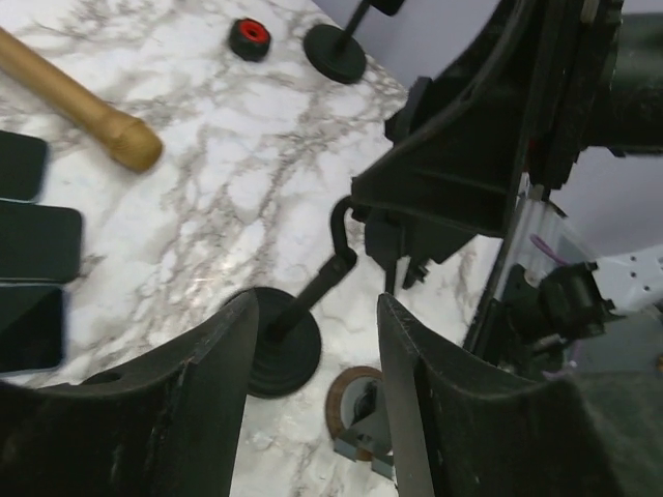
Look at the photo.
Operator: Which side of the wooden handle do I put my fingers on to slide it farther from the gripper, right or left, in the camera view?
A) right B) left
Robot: A
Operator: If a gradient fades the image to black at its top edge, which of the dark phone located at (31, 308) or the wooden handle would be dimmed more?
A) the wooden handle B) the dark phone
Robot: A
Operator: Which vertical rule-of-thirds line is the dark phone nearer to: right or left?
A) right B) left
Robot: B
